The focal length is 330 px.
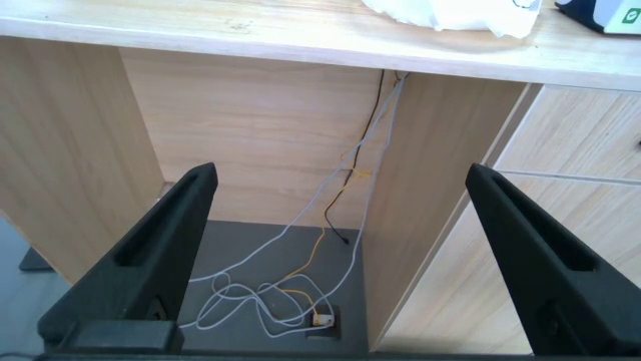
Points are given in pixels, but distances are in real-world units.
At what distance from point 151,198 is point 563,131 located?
1106mm

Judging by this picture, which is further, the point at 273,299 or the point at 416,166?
the point at 273,299

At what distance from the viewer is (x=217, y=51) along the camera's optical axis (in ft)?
1.05

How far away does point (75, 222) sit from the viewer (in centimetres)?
73.8

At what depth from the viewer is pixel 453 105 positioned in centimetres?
56.5

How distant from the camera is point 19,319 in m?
1.04

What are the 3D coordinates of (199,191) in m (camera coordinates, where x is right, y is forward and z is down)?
(-0.041, 0.112, 0.002)

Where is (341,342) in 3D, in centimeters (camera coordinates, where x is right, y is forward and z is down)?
(6.8, 108.4, 50.8)

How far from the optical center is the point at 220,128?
102.3 cm

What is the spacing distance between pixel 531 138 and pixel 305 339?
36.96 inches

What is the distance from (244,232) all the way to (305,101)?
626mm

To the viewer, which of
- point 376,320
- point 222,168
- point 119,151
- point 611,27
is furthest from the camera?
point 222,168

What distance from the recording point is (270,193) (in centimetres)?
122.5

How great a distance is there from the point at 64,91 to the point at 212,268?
29.05 inches

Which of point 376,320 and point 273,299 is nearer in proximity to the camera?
point 376,320

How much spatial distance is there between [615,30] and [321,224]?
1.06 meters

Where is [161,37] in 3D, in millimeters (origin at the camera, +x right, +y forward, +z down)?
(-148, 308, -138)

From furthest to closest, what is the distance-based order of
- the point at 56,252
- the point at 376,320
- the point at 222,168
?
the point at 222,168, the point at 376,320, the point at 56,252

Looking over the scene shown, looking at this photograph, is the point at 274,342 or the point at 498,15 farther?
the point at 274,342

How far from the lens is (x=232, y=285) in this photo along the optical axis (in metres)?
1.18

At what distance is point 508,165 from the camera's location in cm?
41.6

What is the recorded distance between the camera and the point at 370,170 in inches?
43.64

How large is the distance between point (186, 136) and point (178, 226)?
1.04 m
